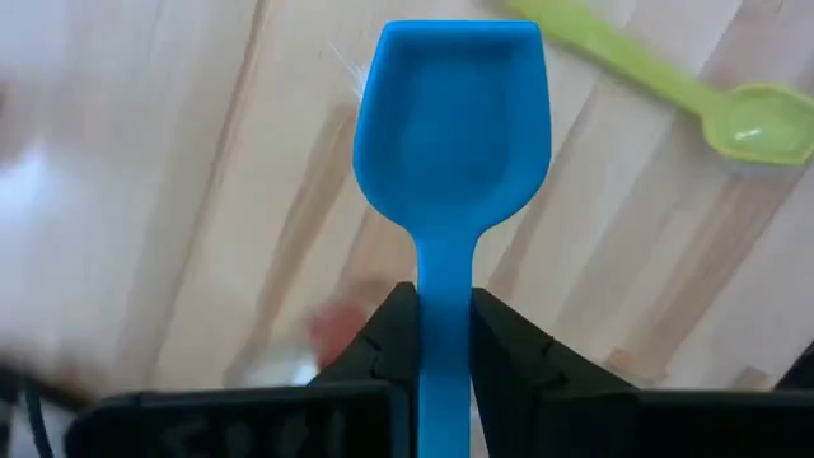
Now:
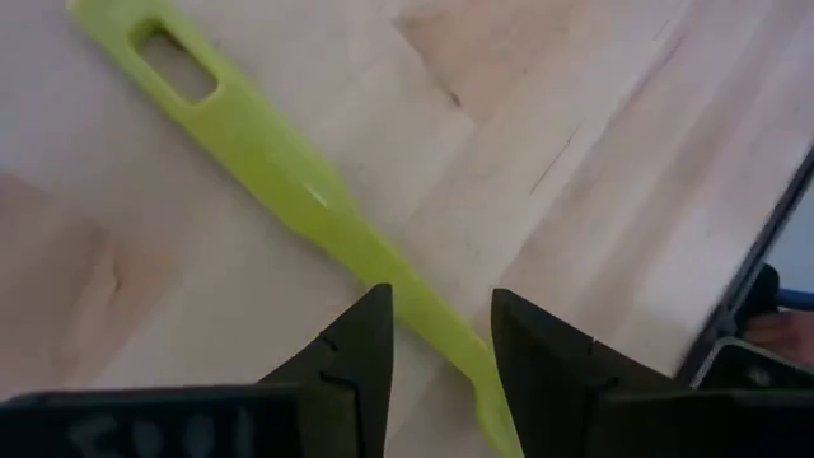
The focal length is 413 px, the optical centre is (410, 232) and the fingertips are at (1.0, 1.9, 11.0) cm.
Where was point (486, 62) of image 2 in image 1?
out of view
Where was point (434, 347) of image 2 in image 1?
[667, 93]
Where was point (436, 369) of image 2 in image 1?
[673, 116]
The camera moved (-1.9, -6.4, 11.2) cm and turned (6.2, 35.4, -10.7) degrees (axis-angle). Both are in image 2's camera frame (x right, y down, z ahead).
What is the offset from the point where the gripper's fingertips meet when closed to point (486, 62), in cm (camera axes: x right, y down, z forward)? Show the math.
Match in image 1: out of view, so can't triangulate
Estimated depth ≈ 14.0 cm
Right of the camera = (x - centre x) * depth / focal length = (486 - 410) * 14.0 / 413 = 2.6 cm
Down from the camera = (y - centre y) * depth / focal length = (62 - 232) * 14.0 / 413 = -5.8 cm
Offset = (right, down, depth) - fingertips = (2.6, -5.8, 14.0) - (1.0, 1.9, 11.0) = (1.6, -7.7, 3.0) cm
Between the fingers? no
